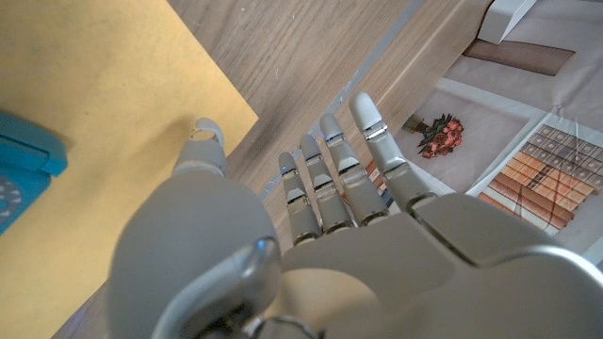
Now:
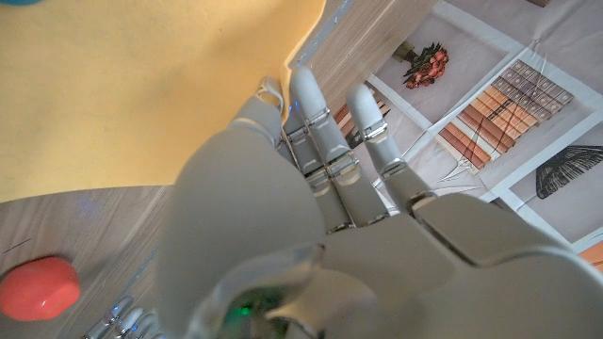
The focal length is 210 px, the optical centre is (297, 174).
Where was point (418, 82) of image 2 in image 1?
[435, 151]
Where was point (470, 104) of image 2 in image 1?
[501, 172]
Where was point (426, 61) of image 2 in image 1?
[439, 131]
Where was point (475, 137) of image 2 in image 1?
[518, 209]
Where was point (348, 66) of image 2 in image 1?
[358, 140]
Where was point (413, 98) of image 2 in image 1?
[432, 168]
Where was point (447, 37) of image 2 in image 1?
[456, 108]
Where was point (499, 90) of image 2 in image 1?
[532, 156]
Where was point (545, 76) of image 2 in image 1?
[583, 140]
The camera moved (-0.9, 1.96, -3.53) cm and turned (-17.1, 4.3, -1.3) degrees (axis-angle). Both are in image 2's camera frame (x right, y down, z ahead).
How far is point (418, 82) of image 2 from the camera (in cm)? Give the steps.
In image 1: (435, 151)
Lens distortion: small, but non-square pixels can throw off triangulation
Depth ≈ 45.8 cm
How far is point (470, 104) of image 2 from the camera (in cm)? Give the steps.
In image 1: (501, 172)
Lens distortion: small
Without the rotation = (501, 172) rotated by (17.1, -4.3, 1.3) degrees = (481, 114)
Parallax in x = 481 - 470 = 11 px
Pixels from centre = 481 - 297 = 184 px
Depth = (focal length * move right - pixels from centre * move ahead) / parallax = (210 * (-0.9) - 184 * (-3.53)) / 11 = (-189 - (-649.52)) / 11 = 460.52 / 11 = 41.9 cm
